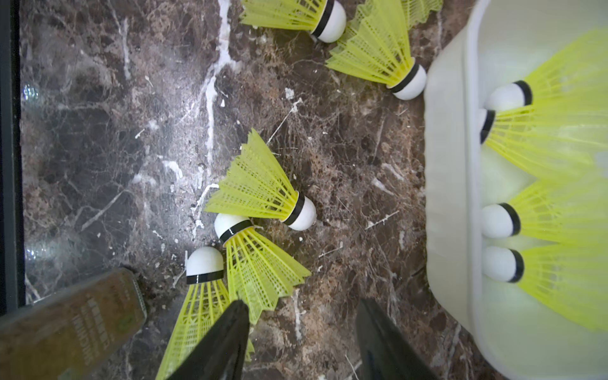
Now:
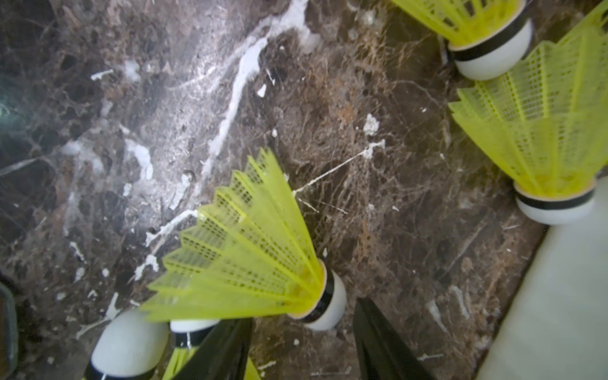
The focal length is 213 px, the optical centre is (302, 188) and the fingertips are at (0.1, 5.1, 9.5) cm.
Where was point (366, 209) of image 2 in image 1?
[308, 141]
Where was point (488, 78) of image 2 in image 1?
[339, 36]
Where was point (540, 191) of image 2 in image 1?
[399, 79]
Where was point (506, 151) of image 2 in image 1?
[371, 69]
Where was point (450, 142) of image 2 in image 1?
[339, 81]
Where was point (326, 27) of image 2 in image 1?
[243, 55]
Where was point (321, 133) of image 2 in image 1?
[263, 110]
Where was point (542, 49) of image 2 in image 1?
[361, 6]
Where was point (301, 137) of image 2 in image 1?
[253, 117]
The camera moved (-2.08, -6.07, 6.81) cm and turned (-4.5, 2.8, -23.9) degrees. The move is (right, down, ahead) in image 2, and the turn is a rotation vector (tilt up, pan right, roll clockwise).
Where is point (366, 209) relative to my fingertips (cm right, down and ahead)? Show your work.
Match in image 1: (308, 141)
Lens distortion: small
Without the rotation = (308, 141) rotated by (4.5, -2.8, 23.9) degrees = (320, 128)
Shift in y = 128 − 209 = -81 px
Pixels from centre = 128 − 188 = -60 px
Depth = (focal length × move down − pixels from centre × move ahead) ÷ shift = (213 × (-6.07) − (-60) × 6.81) ÷ (-81) = (-1292.91 − (-408.6)) ÷ (-81) = -884.31 ÷ (-81) = 10.9 cm
Right of the camera = (x − centre x) × depth ÷ focal length = (366 − 302) × 10.9 ÷ 213 = 3.3 cm
Down from the camera = (y − centre y) × depth ÷ focal length = (209 − 188) × 10.9 ÷ 213 = 1.1 cm
Offset = (right, down, depth) − fingertips = (3.3, 1.1, 10.9) − (0.1, 5.1, 9.5) = (3.2, -4.0, 1.4) cm
Between the fingers? no
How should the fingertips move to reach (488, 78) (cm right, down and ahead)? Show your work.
Match in image 1: (339, 36)
Lens distortion: small, but non-square pixels can throw off triangulation
Estimated depth ≈ 10.1 cm
Right of the camera ≈ 8.8 cm
Down from the camera ≈ -4.9 cm
Offset = (right, down, depth) − fingertips = (8.8, -4.9, 10.1) − (0.1, 5.1, 9.5) = (8.7, -10.0, 0.6) cm
Between the fingers? no
